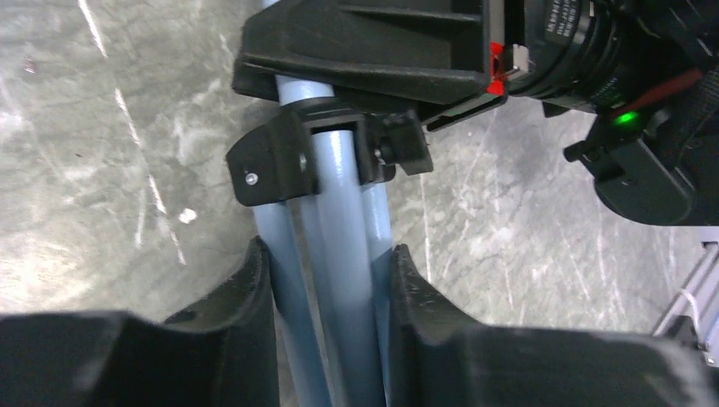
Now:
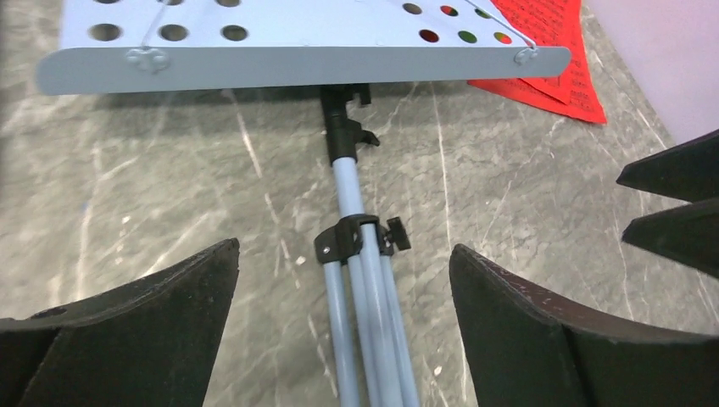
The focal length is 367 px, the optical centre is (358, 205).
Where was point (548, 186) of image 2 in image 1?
[535, 120]
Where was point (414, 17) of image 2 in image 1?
out of view
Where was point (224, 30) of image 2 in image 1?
out of view
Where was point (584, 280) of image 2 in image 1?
[565, 237]
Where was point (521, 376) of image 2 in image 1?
on the gripper
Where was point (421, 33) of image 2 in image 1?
out of view
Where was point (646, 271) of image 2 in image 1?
[618, 226]
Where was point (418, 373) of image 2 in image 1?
hidden
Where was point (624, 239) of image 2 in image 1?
moved
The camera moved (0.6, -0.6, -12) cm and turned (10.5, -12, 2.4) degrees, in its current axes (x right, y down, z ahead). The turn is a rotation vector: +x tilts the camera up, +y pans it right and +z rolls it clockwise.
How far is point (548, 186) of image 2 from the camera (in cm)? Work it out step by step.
In image 1: (535, 120)
Lens distortion: small
With the camera's turn undone = (535, 120) rotated by (-10.5, 12, -2.4) degrees = (632, 173)
Disparity in x = 632 - 548 = 84 px
Pixels from centre = 632 - 358 = 274 px
Depth = (focal length * move right - pixels from centre * move ahead) / disparity = (367 * 0.6 - 274 * (-12)) / 84 = (220.2 - (-3288)) / 84 = 3508.2 / 84 = 41.8 cm
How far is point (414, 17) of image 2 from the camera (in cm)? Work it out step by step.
In image 1: out of view, so can't triangulate
Estimated depth: about 34.8 cm
